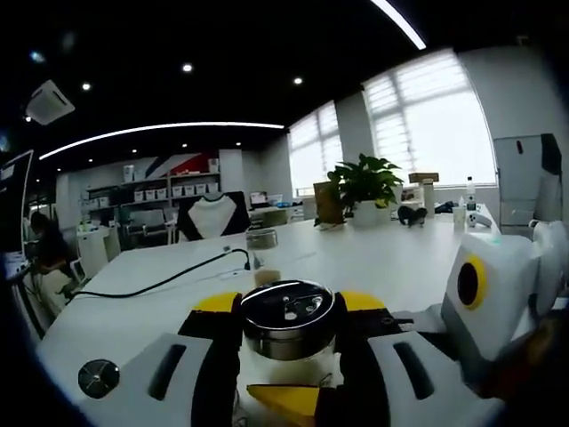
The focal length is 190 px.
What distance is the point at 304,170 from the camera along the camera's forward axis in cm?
406.8

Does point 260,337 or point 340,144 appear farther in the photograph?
point 340,144

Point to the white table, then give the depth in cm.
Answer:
(374, 258), 45.0 cm

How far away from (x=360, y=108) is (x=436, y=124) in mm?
1273

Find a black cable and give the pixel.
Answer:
[162,283]

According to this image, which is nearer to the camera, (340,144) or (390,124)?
(390,124)

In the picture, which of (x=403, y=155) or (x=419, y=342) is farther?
(x=403, y=155)

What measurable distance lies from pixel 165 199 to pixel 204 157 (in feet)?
5.358

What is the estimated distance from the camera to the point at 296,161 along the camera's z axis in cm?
428.4

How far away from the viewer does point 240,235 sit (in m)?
1.005

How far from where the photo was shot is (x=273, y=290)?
0.374 ft

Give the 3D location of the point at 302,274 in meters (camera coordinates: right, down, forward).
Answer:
(0.028, 0.145, 0.413)

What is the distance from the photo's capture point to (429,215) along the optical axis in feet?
2.752

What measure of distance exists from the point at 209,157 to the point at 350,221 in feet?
16.102

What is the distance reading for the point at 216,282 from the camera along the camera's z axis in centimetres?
39.1

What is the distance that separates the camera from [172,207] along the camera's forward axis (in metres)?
4.128

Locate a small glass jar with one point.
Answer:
[260,238]

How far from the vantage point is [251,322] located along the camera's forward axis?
82mm

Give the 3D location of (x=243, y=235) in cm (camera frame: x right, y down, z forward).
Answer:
(-26.0, 13.0, 99.9)

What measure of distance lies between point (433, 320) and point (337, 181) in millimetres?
956
